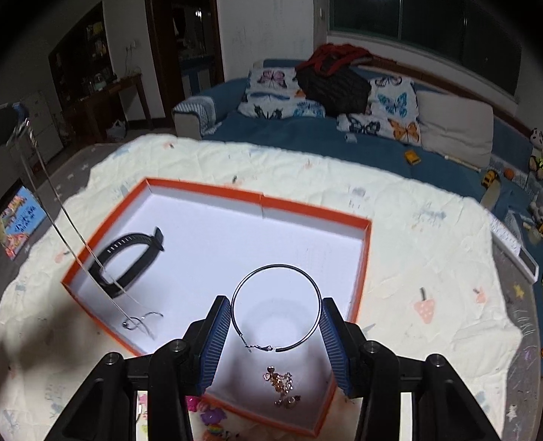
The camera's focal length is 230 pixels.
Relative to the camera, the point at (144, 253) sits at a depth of 20.7 cm.
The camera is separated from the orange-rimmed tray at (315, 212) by 22.1 cm.
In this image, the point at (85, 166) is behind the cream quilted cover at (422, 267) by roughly 25.1 cm.
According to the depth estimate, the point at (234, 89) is 136.4 cm from the camera.
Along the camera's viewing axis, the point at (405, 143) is 112.6 cm out.
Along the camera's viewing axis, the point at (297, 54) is 140.3 cm out.
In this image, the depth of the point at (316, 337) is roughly 15.6 cm.
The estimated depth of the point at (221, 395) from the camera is 12.9 cm.
